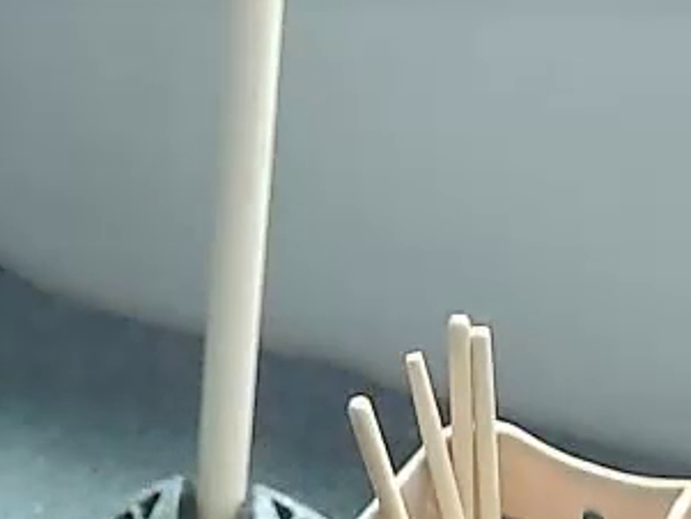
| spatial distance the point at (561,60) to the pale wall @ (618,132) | 4.0cm |
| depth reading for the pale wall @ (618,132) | 46.2cm |
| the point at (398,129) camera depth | 52.1cm |
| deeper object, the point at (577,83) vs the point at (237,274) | The point at (577,83) |
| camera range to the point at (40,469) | 53.3cm |
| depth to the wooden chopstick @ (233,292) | 12.5cm |
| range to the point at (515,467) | 27.2cm |
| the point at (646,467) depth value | 50.6cm |
